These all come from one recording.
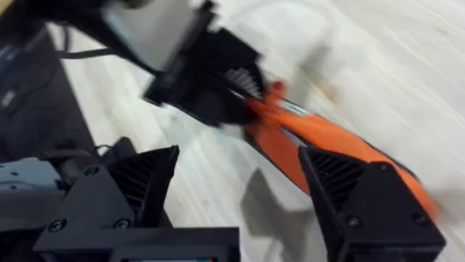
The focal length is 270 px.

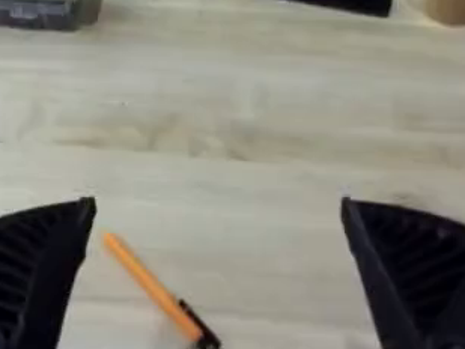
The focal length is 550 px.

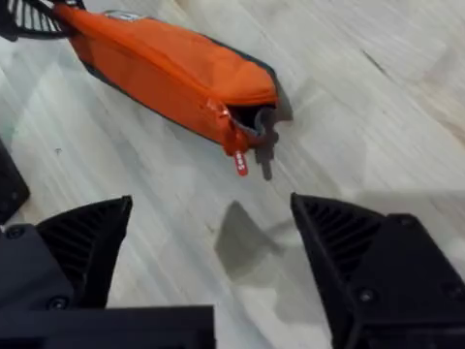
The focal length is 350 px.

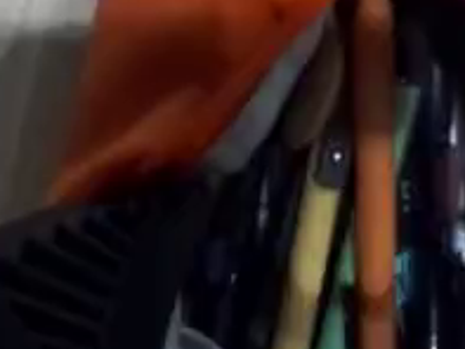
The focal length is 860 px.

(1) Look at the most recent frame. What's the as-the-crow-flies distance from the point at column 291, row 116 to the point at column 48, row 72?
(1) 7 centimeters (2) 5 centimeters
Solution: (1)
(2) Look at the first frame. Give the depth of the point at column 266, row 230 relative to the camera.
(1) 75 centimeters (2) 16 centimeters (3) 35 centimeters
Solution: (3)
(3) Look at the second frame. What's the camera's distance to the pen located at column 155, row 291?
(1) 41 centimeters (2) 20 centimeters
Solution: (1)
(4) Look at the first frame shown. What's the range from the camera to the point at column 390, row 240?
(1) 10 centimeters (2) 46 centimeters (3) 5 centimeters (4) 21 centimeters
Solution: (1)
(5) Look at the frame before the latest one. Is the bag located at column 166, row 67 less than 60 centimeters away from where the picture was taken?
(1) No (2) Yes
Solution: (2)
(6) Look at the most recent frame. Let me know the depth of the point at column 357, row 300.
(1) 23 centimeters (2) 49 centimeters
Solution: (1)
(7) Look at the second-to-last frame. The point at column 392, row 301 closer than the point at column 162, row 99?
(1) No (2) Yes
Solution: (2)
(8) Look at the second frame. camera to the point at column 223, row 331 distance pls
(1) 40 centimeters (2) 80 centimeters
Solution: (1)
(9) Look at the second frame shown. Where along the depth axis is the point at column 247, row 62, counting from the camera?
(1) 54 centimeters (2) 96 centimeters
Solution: (1)
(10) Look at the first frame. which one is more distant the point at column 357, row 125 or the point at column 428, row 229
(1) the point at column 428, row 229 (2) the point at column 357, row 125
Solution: (2)
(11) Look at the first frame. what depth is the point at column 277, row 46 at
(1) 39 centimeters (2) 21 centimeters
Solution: (1)
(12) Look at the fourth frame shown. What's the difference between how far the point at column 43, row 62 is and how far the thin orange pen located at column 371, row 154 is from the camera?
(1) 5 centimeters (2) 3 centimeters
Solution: (2)
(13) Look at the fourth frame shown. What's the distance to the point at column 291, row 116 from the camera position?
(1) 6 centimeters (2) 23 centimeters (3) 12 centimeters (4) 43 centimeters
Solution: (2)
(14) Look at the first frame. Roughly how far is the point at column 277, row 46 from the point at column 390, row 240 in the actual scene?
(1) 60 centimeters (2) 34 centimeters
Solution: (2)
